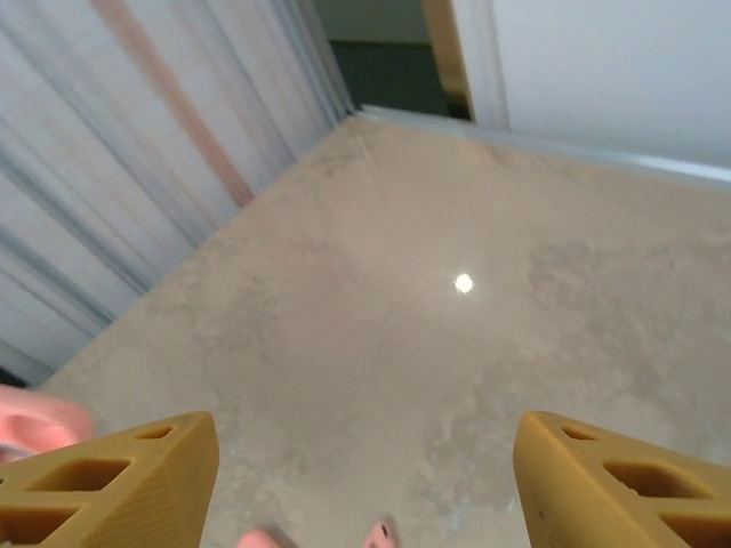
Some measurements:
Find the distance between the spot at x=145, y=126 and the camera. about 65.5 cm
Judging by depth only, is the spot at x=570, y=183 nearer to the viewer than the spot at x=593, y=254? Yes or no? no
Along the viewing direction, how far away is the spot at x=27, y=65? about 54.6 cm
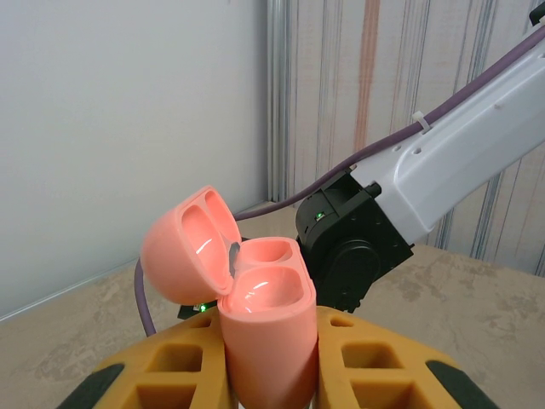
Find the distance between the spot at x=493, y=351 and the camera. about 44.3 cm
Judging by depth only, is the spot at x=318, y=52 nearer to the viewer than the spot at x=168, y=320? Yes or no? no
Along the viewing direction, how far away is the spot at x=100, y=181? about 67.0 cm
